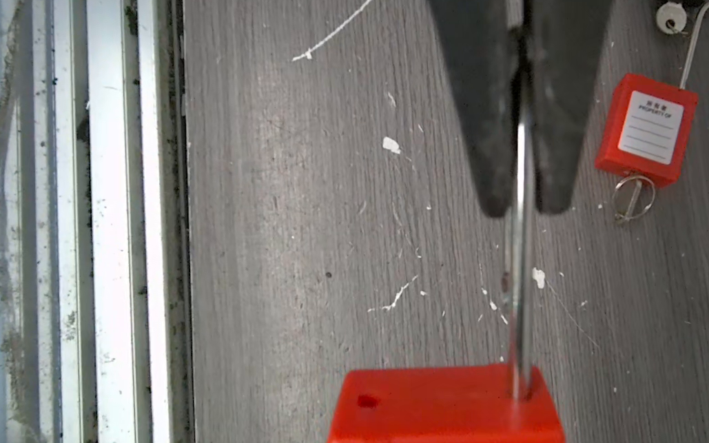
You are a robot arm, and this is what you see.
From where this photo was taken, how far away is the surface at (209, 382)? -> 27.4 centimetres.
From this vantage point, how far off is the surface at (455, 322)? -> 24.6 centimetres.
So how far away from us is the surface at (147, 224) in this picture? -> 29.0 centimetres.
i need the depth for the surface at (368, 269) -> 25.9 centimetres.
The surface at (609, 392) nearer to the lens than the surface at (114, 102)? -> Yep.
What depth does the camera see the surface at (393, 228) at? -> 25.8 centimetres.
